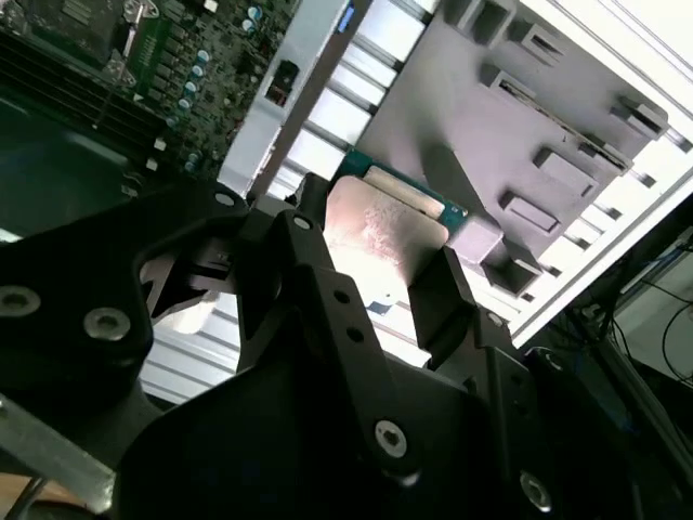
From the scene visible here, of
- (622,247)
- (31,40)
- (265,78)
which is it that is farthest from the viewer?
(622,247)

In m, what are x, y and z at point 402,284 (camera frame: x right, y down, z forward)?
(0.021, 0.010, 0.157)

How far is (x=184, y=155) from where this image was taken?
0.367 meters

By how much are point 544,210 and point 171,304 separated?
1.252 feet

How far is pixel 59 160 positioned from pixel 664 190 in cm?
52.3

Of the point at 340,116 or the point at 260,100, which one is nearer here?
the point at 260,100

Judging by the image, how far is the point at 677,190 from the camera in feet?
1.304

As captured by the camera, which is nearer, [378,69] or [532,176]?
[378,69]

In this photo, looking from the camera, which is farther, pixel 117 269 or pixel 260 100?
pixel 260 100

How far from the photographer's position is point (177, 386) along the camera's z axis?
54.4 centimetres

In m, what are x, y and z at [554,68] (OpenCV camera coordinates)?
(0.167, -0.149, 0.337)

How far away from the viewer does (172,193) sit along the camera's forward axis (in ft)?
0.333

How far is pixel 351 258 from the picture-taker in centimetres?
14.9

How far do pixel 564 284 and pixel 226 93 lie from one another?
1.263 feet

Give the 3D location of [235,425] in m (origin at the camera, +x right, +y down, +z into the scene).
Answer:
(-0.016, 0.025, 0.064)

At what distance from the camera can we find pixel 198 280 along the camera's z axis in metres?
0.105

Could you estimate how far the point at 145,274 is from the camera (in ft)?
0.279

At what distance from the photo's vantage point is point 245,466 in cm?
5.9

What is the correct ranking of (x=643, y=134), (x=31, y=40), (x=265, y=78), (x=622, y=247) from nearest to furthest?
1. (x=265, y=78)
2. (x=31, y=40)
3. (x=643, y=134)
4. (x=622, y=247)

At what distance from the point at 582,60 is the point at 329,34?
0.828 ft

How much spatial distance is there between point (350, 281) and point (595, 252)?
0.425 meters

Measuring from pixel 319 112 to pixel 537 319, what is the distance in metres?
0.330

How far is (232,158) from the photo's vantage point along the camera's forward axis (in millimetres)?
211
